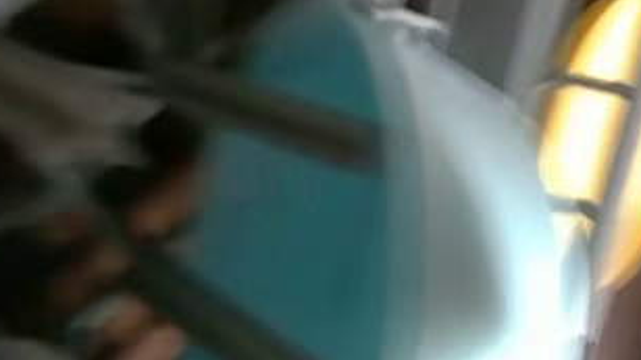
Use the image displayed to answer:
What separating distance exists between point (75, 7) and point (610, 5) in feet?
0.850

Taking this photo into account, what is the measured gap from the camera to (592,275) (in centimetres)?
20.4

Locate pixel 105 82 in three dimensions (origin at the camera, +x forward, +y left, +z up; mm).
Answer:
(177, 51, 24)

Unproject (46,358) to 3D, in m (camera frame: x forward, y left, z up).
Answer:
(0.195, 0.072, -0.048)

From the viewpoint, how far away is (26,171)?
0.174 meters

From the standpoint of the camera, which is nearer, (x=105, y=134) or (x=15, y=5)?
(x=105, y=134)

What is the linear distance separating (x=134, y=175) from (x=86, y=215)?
1.6 cm

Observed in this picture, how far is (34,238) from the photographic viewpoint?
0.183 metres

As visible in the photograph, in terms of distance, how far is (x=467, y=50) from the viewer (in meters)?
0.240

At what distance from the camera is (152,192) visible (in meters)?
0.203

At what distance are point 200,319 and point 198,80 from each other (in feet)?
0.192

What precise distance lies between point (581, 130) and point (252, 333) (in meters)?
0.267

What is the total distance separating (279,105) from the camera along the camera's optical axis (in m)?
0.151

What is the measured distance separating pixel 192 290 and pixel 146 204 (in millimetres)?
38

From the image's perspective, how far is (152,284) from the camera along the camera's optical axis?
18.7 cm

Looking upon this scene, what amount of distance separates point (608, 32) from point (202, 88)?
251mm

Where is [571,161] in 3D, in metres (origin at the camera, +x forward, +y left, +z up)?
(0.362, -0.140, 0.011)

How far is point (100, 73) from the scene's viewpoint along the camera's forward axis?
0.177 metres

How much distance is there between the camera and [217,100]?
0.546 feet
